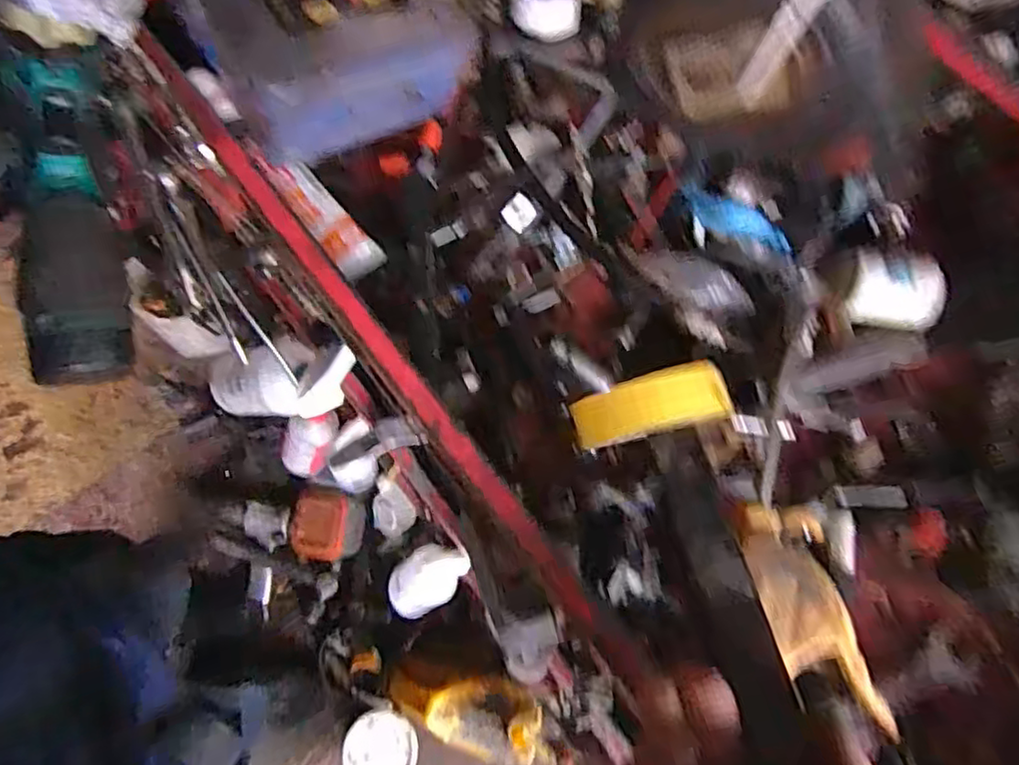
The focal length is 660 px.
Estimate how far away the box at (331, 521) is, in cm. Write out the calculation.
Opposite edges: (288, 525), (365, 525)
True span ≈ 14.5 cm
Span in pixels = 365 − 288 = 77 px
Depth = focal length × true span / span in pixels = 660 × 14.5 / 77 = 124.3 cm
